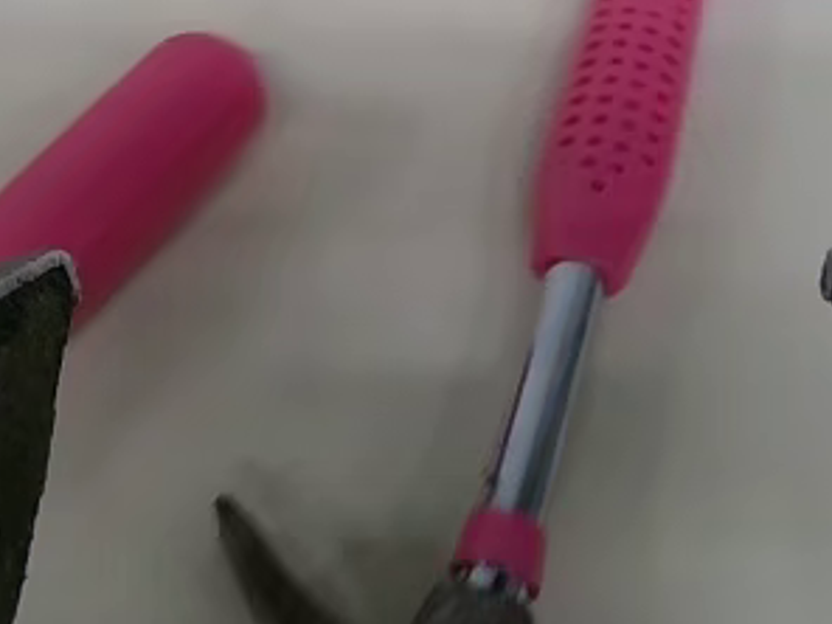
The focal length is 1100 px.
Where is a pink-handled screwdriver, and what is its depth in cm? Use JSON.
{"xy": [108, 181], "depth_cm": 16.2}
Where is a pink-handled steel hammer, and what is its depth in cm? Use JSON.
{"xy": [594, 153], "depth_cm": 17.5}
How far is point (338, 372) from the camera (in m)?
0.158
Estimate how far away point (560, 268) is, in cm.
16.6
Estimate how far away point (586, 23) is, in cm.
19.5
